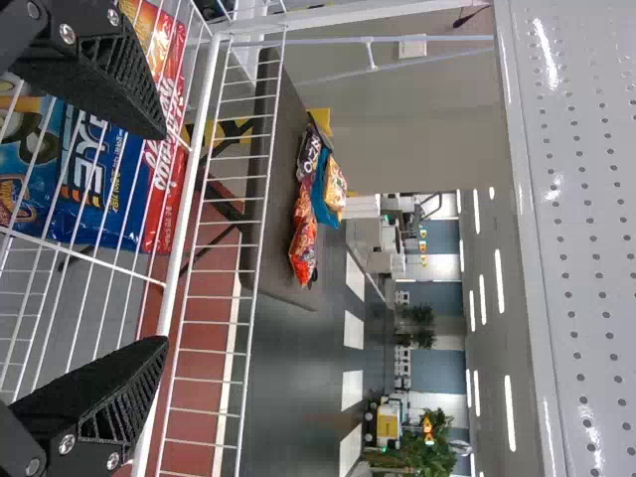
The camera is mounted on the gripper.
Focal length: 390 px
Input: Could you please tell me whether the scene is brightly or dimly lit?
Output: Brightly lit
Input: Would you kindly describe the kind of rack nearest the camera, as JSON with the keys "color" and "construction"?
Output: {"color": "white", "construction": "wire grid"}
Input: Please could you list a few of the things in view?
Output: Snack bags, wire rack, black gripper fingers, perforated panel, plants
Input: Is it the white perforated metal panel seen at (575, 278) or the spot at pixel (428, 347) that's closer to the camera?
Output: That's the white perforated metal panel seen at (575, 278).
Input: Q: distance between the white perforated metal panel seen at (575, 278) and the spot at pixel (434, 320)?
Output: Estimated: 9.84 meters.
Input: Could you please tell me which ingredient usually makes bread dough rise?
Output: Yeast
